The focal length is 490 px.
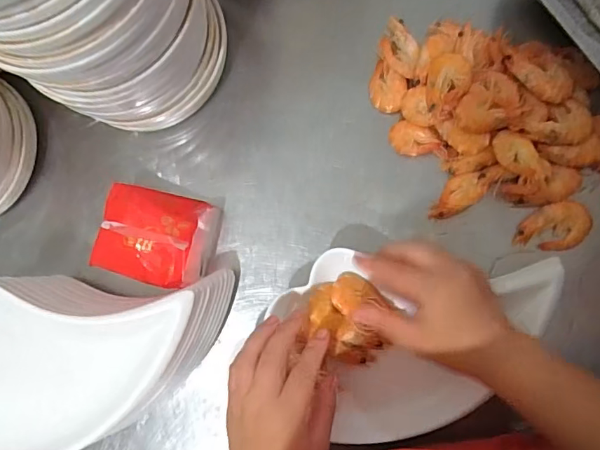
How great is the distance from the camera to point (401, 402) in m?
0.45

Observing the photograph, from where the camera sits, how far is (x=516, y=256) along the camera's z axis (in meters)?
0.50

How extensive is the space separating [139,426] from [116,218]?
0.754ft

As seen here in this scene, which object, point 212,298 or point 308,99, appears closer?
point 212,298

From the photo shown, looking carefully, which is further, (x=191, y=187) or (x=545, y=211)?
(x=191, y=187)

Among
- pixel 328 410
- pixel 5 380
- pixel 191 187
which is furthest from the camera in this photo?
pixel 191 187

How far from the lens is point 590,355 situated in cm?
47.8

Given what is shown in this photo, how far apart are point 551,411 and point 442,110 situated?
28.7cm

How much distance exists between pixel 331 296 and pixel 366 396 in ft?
0.32

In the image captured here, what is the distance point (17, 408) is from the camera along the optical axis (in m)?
0.46

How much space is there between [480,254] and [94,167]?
449mm

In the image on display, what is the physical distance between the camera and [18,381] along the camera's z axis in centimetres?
46.0

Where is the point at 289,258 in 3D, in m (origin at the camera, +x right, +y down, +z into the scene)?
(-0.012, 0.037, 0.538)

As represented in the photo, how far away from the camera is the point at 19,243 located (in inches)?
22.83

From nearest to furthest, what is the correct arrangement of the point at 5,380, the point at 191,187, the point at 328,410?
the point at 328,410 → the point at 5,380 → the point at 191,187

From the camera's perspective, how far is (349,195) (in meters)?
0.54

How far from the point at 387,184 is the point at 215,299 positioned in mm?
219

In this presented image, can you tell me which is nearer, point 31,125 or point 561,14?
point 561,14

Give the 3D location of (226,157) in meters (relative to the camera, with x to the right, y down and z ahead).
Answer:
(-0.083, -0.077, 0.556)

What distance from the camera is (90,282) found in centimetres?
55.7

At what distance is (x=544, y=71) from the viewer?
1.599ft

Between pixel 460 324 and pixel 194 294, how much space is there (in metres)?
0.23

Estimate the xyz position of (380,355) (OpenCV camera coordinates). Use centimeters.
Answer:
(7.6, 12.2, 45.9)
